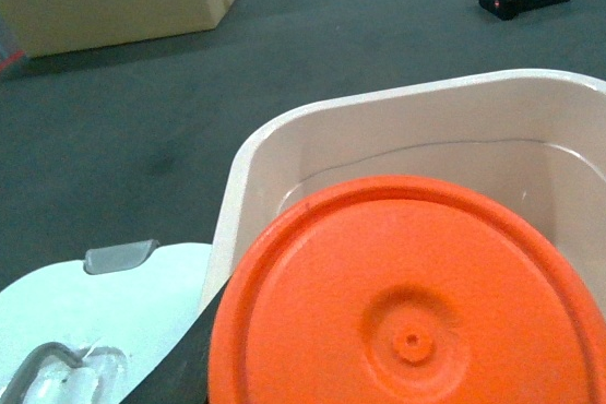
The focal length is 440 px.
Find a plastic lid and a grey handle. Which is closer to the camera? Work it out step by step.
Plastic lid: pixel (401, 295), depth: about 6.7 cm
Grey handle: pixel (30, 370), depth: about 28.7 cm
Compare the depths: 6.7 < 28.7
Closer: plastic lid
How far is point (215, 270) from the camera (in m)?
0.19
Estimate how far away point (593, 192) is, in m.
0.27
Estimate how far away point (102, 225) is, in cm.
48.3
